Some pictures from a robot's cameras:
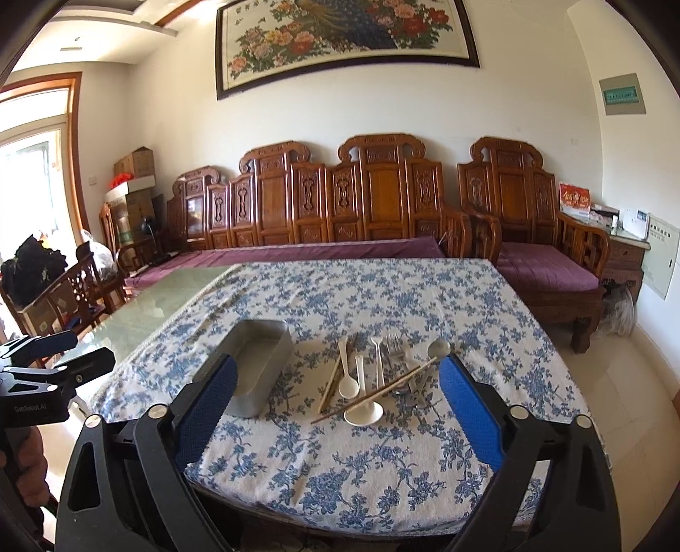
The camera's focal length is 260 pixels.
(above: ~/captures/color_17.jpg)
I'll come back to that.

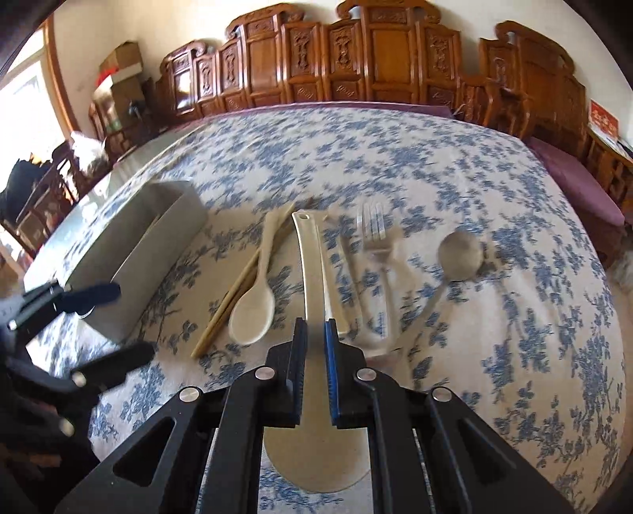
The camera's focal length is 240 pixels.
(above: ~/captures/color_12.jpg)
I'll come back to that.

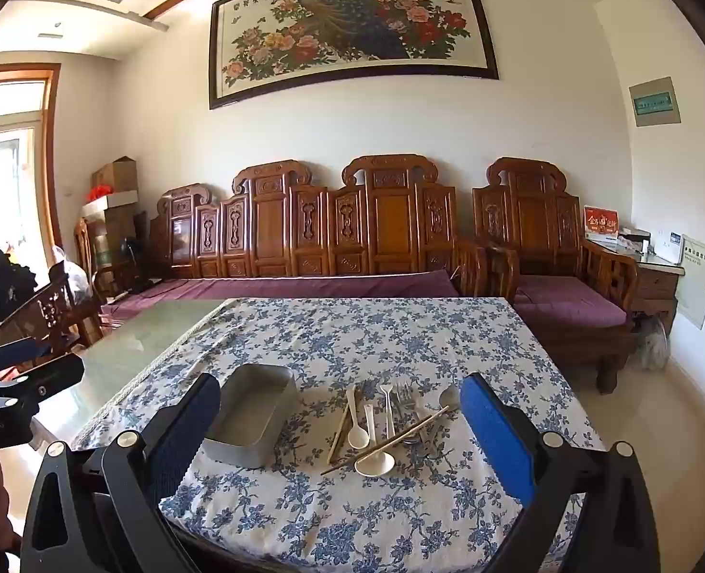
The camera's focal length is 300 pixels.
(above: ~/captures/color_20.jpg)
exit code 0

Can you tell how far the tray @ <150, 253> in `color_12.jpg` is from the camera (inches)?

roughly 8.1in

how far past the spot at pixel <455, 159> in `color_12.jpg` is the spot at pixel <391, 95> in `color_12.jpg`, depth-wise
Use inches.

roughly 24.0in

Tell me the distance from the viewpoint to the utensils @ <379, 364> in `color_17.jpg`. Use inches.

roughly 17.3in

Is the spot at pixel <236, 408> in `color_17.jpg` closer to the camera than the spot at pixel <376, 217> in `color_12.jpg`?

no

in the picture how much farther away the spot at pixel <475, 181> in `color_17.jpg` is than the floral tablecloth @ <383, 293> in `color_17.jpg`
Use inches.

roughly 24.0in

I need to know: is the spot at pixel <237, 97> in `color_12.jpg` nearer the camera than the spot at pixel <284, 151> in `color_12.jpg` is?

no

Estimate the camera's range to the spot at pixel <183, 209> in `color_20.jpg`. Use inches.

roughly 69.6in

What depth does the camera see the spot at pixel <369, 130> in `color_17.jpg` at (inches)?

roughly 54.3in

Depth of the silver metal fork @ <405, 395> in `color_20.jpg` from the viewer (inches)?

roughly 20.2in

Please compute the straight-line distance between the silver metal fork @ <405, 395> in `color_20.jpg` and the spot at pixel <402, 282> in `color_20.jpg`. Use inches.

roughly 37.0in

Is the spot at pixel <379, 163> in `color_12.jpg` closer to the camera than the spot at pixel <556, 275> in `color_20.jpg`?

yes

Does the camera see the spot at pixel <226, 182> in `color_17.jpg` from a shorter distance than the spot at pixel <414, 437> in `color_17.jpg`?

no

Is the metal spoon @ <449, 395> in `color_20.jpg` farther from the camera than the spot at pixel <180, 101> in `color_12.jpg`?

no

